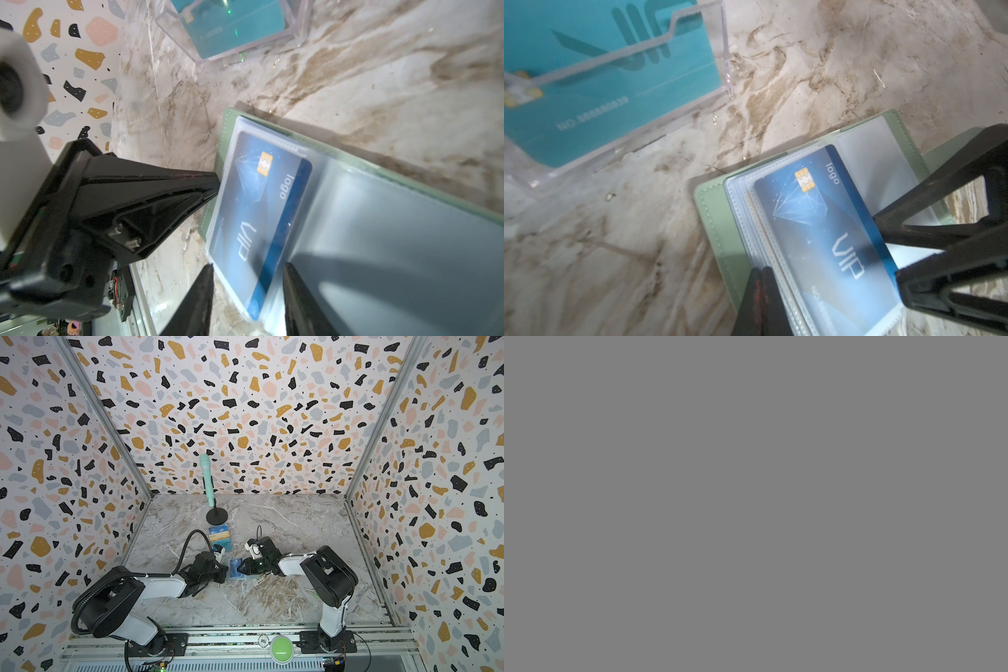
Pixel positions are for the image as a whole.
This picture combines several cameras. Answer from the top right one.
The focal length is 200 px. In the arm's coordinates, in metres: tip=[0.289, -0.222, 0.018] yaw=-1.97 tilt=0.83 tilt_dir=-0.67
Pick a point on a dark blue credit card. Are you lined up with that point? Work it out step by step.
Dark blue credit card: at (819, 226)
Going straight down, the gripper lands at: (753, 279)
Error right in the image ~ 0.030 m
Error up in the image ~ 0.025 m
Image right, in the arm's axes = (cos(yaw), sin(yaw)) = (cos(-1.97), sin(-1.97)) = (-0.389, -0.921)
Image up, in the arm's axes = (-sin(yaw), cos(yaw)) = (0.921, -0.389)
Move = error right * image right + error up * image up = 0.030 * (-0.389, -0.921) + 0.025 * (0.921, -0.389) = (0.011, -0.037) m
New position = tip + move = (0.289, -0.222) + (0.011, -0.037) = (0.300, -0.259) m
Length of the move = sqrt(0.011**2 + (-0.037)**2) = 0.039 m
Lined up (within 0.02 m)? 0.039 >= 0.02, so no
